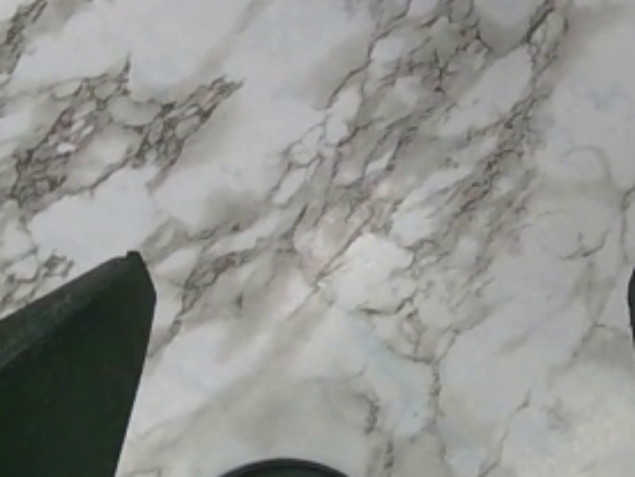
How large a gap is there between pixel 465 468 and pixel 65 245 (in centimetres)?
21.8

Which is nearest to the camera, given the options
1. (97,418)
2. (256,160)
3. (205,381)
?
(97,418)

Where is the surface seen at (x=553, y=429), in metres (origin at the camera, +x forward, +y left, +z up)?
(0.449, -0.119, -0.096)

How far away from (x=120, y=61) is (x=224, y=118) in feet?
0.20

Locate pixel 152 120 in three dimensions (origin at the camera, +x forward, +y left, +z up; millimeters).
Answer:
(462, 81, 59)

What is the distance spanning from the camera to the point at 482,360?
1.488 ft

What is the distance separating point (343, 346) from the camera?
446mm

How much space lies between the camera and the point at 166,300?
0.44m

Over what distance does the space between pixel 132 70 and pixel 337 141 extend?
110 mm

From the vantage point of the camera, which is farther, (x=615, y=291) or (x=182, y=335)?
(x=615, y=291)

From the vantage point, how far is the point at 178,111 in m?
0.47

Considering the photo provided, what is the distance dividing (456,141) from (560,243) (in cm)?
7.8

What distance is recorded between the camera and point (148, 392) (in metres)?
0.43

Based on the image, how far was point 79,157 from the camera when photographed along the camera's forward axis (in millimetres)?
452

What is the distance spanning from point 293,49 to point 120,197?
0.12 m

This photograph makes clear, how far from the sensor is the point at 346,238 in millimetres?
460

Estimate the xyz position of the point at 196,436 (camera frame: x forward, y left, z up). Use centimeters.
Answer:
(42.8, 5.4, -8.9)

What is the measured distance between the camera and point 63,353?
122 millimetres

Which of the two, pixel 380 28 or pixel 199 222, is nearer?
pixel 199 222

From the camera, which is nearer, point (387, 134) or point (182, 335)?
point (182, 335)

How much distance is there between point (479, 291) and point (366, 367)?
71 mm

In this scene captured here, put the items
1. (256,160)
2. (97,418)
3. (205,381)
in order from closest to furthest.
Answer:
(97,418) < (205,381) < (256,160)

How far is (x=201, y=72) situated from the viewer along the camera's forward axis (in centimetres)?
47.2
